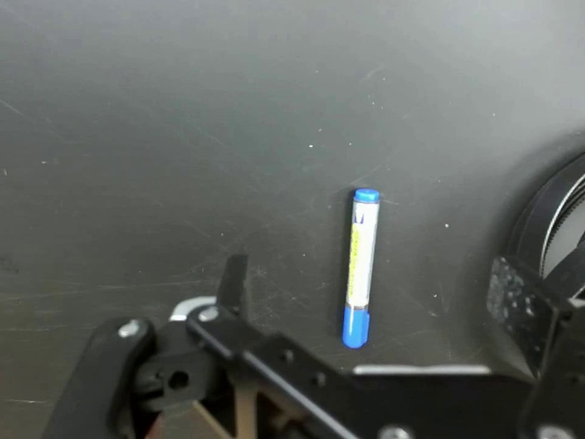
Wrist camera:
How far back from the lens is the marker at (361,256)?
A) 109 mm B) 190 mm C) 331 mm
C

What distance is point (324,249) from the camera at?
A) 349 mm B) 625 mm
A

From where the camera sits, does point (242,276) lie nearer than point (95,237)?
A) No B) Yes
B

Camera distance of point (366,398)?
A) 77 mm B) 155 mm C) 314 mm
A

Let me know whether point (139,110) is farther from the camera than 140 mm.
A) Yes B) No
A

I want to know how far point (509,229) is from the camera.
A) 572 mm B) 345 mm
B

